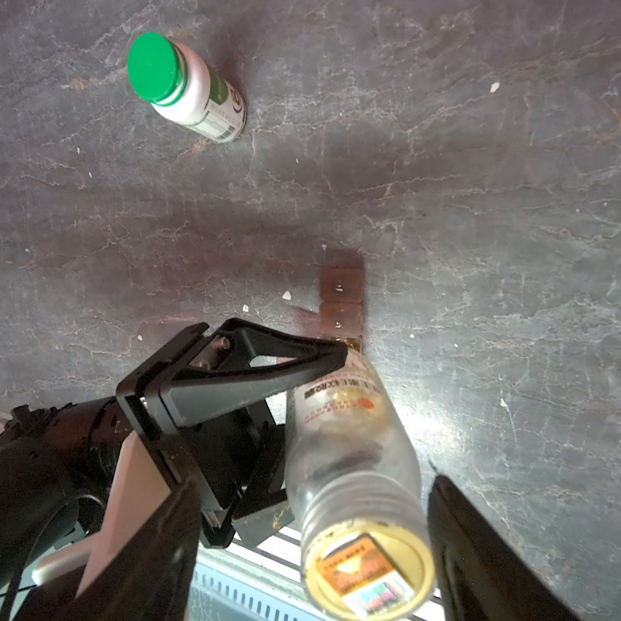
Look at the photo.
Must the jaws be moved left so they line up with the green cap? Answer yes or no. yes
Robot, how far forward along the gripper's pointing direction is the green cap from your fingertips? Looks like 22.1 centimeters.
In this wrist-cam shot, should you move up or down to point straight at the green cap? Head up to aim at the green cap.
